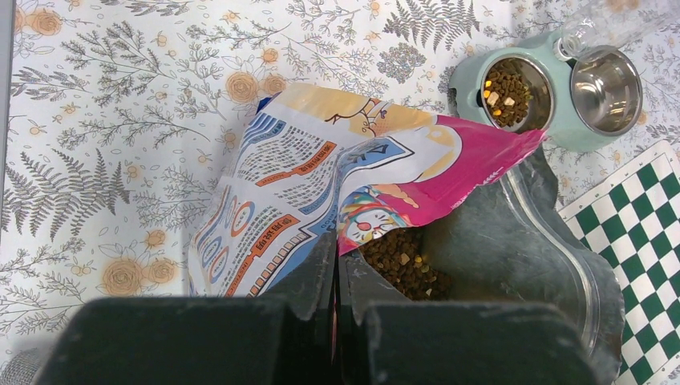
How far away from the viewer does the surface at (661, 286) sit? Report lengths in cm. 57.2 cm.
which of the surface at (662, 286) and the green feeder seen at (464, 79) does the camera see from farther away The surface at (662, 286).
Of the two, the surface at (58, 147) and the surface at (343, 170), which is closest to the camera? The surface at (343, 170).
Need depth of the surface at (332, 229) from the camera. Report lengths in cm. 14.8 cm.
